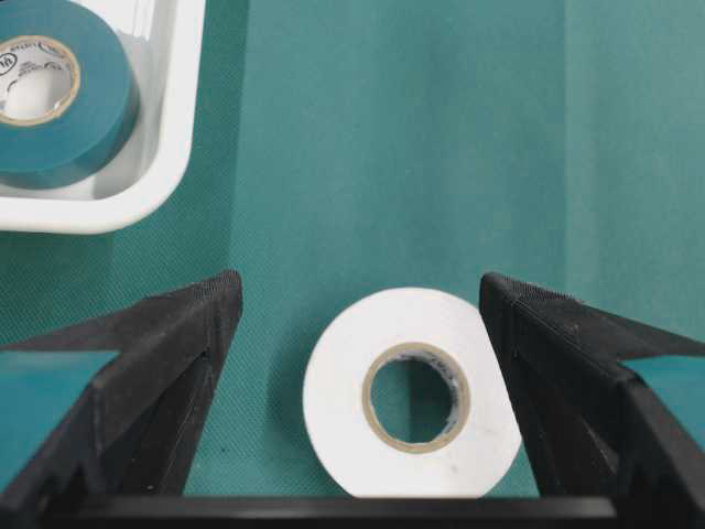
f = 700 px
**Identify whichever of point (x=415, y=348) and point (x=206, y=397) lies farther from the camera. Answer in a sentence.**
Given point (x=415, y=348) and point (x=206, y=397), the farther one from the lens is point (x=415, y=348).

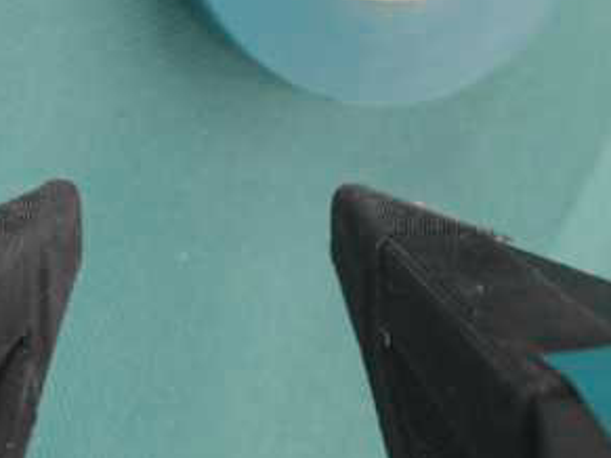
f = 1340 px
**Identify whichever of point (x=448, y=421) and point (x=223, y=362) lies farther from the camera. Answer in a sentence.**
Given point (x=448, y=421) and point (x=223, y=362), the farther one from the lens is point (x=223, y=362).

